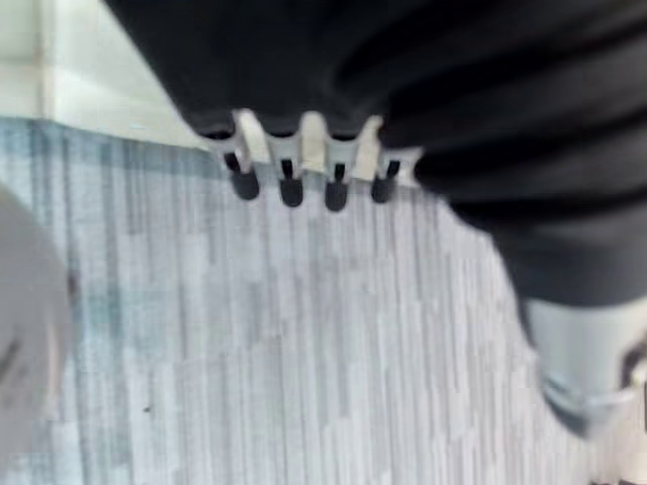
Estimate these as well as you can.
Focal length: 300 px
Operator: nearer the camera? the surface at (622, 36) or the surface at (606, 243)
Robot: surface at (622, 36)
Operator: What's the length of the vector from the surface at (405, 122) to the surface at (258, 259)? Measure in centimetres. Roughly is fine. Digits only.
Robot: 57
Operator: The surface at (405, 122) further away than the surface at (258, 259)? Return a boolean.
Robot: false
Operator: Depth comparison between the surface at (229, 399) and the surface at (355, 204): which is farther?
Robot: surface at (355, 204)
